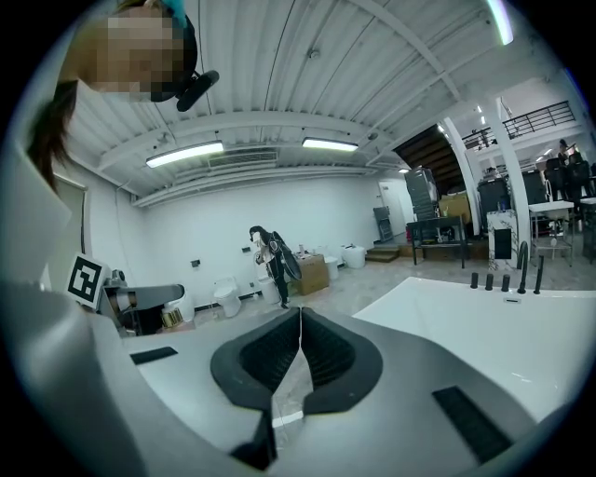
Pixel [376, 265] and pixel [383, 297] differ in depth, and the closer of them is pixel [383, 297].
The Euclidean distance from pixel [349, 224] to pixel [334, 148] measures 214 cm.
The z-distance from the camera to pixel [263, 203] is 311 cm.
